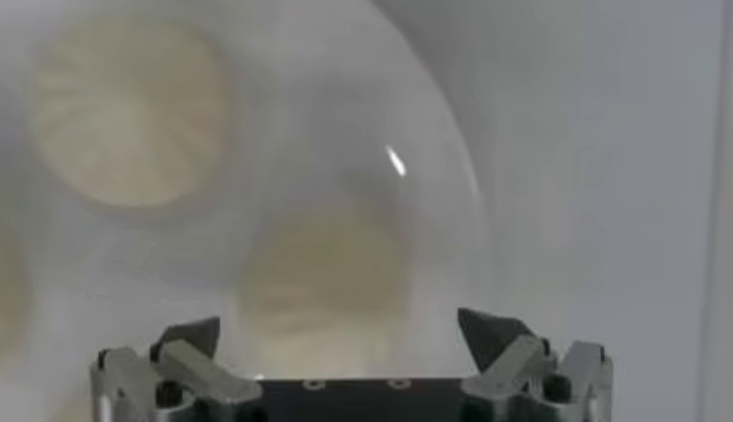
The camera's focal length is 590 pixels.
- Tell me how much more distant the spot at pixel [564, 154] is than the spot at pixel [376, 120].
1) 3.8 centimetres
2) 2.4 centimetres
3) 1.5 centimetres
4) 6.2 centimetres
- 4
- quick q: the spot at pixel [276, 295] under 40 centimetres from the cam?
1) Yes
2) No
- 1
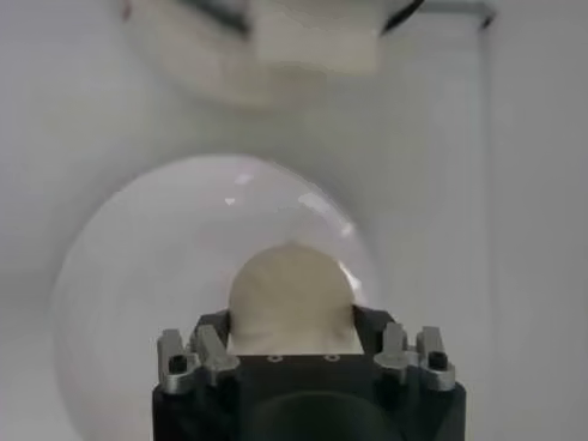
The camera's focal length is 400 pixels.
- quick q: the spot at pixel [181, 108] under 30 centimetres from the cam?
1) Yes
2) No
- 2
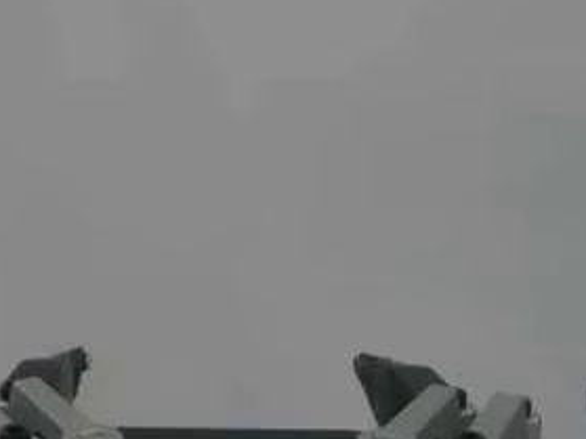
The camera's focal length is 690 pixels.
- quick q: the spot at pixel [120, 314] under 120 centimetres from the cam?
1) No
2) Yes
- 2
